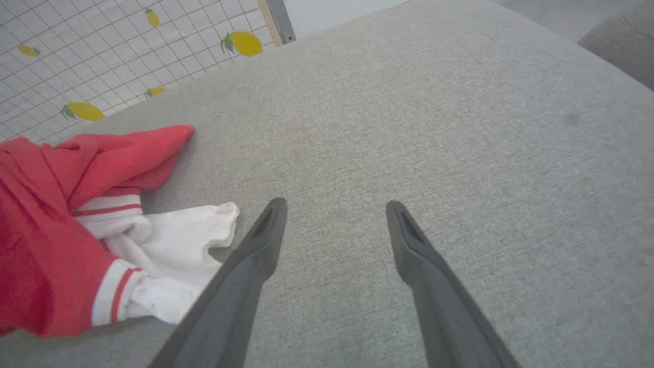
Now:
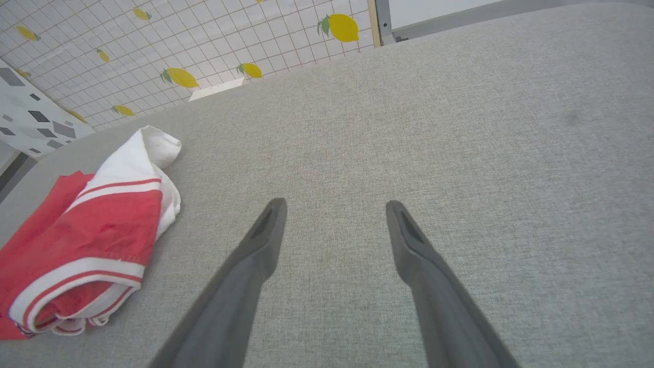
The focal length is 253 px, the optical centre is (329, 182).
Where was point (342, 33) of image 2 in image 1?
[246, 49]
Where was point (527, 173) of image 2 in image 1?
[348, 133]
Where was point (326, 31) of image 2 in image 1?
[230, 49]
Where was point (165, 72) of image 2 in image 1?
[66, 108]
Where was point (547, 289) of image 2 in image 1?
[354, 216]
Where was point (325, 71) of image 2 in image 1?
[204, 80]
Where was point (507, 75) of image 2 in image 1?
[344, 61]
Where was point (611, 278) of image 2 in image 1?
[401, 198]
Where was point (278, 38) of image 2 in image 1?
[183, 60]
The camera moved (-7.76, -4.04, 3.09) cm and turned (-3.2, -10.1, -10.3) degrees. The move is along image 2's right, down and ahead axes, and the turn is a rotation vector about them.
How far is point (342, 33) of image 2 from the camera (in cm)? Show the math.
Match in image 1: (246, 49)
Lens distortion: small
With the camera's turn undone = (246, 49) rotated by (3.2, 10.1, 10.3) degrees = (317, 26)
Disparity in x = 317 - 342 = -25 px
Pixels from centre = 317 - 329 = -12 px
Depth = (focal length * move right - pixels from centre * move ahead) / disparity = (253 * (-7.76) - (-12) * 3.09) / (-25) = (-1963.28 - (-37.08)) / (-25) = -1926.2 / (-25) = 77.0 cm
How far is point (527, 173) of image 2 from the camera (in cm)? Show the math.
Match in image 1: (348, 133)
Lens distortion: small
With the camera's turn undone = (348, 133) rotated by (3.2, 10.1, 10.3) degrees = (405, 125)
Disparity in x = 405 - 527 = -122 px
Pixels from centre = 405 - 329 = 76 px
Depth = (focal length * move right - pixels from centre * move ahead) / disparity = (253 * (-7.76) - 76 * 3.09) / (-122) = (-1963.28 - 234.84) / (-122) = -2198.12 / (-122) = 18.0 cm
